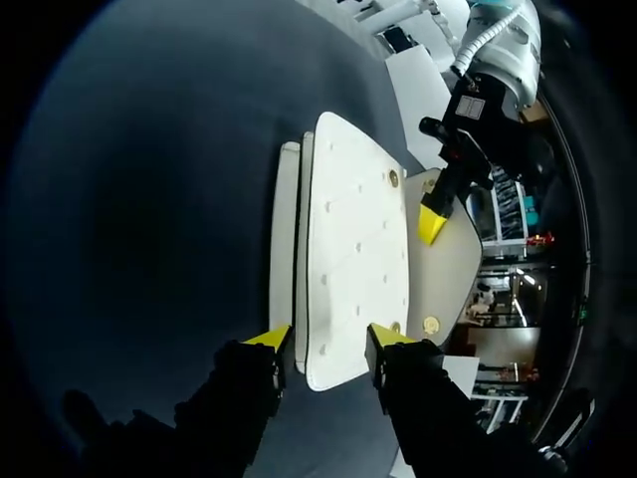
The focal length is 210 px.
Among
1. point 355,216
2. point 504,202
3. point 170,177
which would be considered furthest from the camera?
point 504,202

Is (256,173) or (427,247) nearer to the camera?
(256,173)

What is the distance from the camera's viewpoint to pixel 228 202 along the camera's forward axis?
0.451ft

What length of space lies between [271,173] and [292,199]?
3.0cm

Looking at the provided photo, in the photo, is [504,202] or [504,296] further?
[504,296]

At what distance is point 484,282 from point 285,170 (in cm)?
383.7

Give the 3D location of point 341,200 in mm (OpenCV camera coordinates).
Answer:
(9, -32, 144)

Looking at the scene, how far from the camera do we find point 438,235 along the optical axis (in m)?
0.198

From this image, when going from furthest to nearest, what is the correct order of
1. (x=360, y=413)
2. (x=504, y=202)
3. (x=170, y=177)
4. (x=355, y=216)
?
(x=504, y=202) > (x=360, y=413) > (x=355, y=216) > (x=170, y=177)

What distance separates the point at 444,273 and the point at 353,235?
0.364 feet

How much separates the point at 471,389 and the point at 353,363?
0.513 metres

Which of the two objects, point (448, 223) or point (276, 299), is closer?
point (276, 299)

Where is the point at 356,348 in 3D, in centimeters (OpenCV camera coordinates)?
(2.0, 7.5, 14.3)

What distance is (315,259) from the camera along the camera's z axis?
128 millimetres

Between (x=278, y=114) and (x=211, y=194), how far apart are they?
4.21 inches

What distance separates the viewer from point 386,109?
36.3cm

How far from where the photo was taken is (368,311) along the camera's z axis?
0.156 metres

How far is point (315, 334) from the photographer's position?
12.3 centimetres

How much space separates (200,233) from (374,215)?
0.436 ft

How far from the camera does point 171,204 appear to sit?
0.348 feet

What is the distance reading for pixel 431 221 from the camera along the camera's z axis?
0.628ft

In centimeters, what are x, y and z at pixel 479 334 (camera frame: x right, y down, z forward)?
(263.3, 153.3, 278.5)

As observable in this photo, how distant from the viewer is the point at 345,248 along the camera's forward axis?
0.144 m
